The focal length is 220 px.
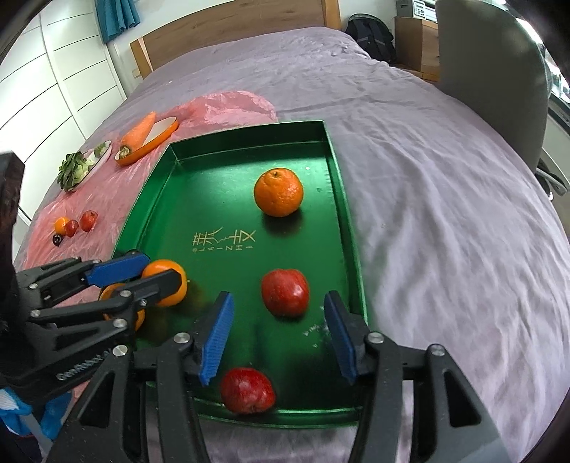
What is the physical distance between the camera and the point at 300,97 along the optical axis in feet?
1.23

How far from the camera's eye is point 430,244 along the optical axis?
0.15 meters

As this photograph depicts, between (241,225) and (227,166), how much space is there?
10.0 centimetres

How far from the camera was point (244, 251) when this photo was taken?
0.18 m

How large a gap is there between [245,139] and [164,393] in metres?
0.28

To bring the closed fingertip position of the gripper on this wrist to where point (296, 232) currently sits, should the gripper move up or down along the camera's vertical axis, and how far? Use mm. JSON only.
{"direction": "up", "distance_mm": 42}

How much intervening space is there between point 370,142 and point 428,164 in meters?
0.08

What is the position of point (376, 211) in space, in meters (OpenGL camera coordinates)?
(0.089, 0.026, -0.185)

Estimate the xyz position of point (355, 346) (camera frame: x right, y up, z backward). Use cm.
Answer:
(2.9, -4.0, -7.2)

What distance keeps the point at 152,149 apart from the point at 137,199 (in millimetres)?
217

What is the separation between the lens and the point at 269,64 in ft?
2.10

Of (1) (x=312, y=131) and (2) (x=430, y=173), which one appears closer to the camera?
(2) (x=430, y=173)

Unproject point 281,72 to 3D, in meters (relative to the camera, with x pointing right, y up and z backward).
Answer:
(0.010, 0.516, -0.536)

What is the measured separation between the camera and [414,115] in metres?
0.28

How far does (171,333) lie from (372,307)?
0.511ft

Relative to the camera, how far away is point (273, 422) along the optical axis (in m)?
0.10

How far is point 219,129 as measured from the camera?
1.034ft

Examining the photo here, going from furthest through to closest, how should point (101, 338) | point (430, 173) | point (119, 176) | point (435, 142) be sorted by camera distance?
point (119, 176), point (435, 142), point (430, 173), point (101, 338)

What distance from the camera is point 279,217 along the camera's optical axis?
0.19 m

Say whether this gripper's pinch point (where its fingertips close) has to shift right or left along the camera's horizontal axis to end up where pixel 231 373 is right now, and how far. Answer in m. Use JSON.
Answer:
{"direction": "left", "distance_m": 0.030}

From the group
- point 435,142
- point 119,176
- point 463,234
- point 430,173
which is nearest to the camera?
point 463,234

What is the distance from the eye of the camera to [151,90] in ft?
2.81

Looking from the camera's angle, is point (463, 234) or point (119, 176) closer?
point (463, 234)

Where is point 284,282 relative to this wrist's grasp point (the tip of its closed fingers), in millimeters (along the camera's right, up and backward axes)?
(3, 9, -6)

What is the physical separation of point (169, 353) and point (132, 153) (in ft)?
1.38

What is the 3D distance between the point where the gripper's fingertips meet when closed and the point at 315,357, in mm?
49

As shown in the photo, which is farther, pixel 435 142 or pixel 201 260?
pixel 435 142
